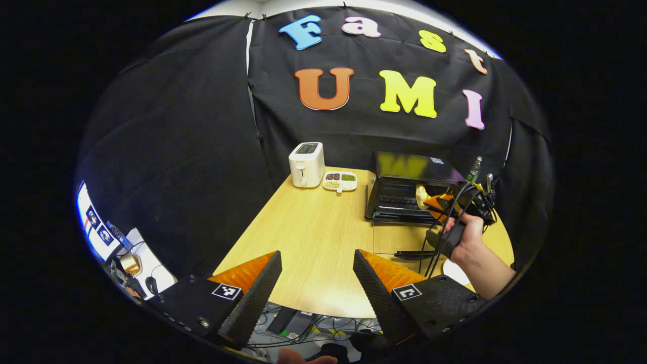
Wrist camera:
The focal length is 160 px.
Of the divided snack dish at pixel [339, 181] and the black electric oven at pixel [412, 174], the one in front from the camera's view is the black electric oven.
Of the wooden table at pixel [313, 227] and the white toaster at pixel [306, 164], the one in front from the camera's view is the wooden table.
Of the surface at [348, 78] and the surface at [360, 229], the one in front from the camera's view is the surface at [360, 229].
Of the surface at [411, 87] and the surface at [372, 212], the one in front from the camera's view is the surface at [372, 212].
